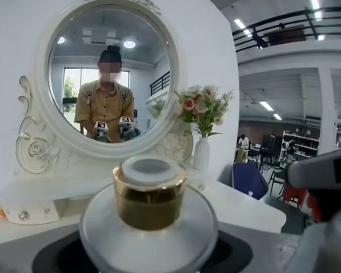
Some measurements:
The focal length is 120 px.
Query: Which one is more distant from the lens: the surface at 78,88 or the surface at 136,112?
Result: the surface at 136,112
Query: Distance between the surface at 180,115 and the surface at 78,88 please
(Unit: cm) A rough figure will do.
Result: 35 cm
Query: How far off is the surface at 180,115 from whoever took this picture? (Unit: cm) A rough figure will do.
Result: 45 cm
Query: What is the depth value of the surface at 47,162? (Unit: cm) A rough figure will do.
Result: 22 cm
